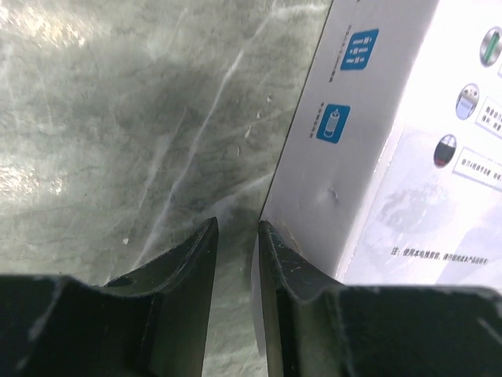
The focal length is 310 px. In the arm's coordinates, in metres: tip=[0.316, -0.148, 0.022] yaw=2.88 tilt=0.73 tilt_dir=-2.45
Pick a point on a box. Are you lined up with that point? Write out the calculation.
Box: pixel (386, 196)
Going straight down, the gripper lands at: (228, 219)
Offset right in the picture ≈ 0.043 m
Offset up in the picture ≈ 0.024 m
Picture right, in the arm's axes = (cos(yaw), sin(yaw)) = (cos(2.88), sin(2.88)) = (-0.966, 0.259)
Picture up, in the arm's axes = (-sin(yaw), cos(yaw)) = (-0.259, -0.966)
Move = offset right × picture right + offset up × picture up = 0.043 × (-0.966, 0.259) + 0.024 × (-0.259, -0.966) = (-0.048, -0.012) m
Goal = tip + move = (0.316, -0.148) + (-0.048, -0.012) = (0.268, -0.160) m
Length of the move = √((-0.048)² + (-0.012)²) = 0.049 m
Lined up (within 0.02 m)? 0.049 ≥ 0.02, so no
